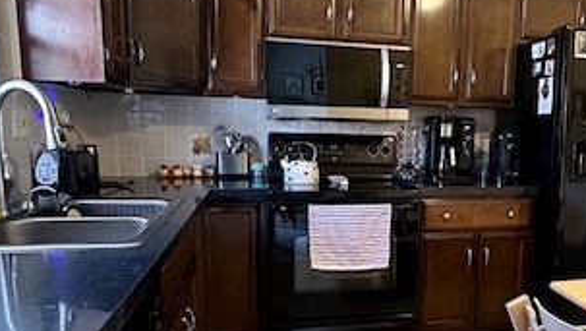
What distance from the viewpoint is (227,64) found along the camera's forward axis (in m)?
2.95

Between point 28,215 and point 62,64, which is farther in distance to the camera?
point 62,64

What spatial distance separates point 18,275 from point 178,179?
6.04 ft

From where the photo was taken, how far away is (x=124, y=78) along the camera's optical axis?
2592 mm

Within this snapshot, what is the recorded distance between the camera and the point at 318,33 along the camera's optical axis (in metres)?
2.94

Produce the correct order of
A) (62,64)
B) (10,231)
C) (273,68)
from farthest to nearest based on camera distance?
1. (273,68)
2. (62,64)
3. (10,231)

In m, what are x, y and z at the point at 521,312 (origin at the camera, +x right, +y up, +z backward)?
(0.60, -0.39, -1.26)

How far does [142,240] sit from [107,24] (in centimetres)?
123

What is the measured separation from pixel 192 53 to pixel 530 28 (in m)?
1.95

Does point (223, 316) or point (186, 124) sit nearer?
point (223, 316)

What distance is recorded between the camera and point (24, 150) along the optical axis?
2.44 meters

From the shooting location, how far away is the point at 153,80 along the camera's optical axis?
274cm

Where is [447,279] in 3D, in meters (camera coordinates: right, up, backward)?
(0.86, -0.63, -2.74)

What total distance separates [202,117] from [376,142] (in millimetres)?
1009

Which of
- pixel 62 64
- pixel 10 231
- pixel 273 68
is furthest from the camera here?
pixel 273 68

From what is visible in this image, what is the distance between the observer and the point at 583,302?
1375 mm

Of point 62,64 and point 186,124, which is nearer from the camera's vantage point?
point 62,64

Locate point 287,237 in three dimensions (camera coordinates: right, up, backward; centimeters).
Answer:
(-1, -36, -264)

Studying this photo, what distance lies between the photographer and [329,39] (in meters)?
2.94

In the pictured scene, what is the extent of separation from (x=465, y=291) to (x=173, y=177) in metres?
1.74

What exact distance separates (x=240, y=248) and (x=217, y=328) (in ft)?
1.39

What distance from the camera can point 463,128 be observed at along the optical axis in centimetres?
312

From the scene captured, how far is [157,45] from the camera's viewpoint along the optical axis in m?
2.74
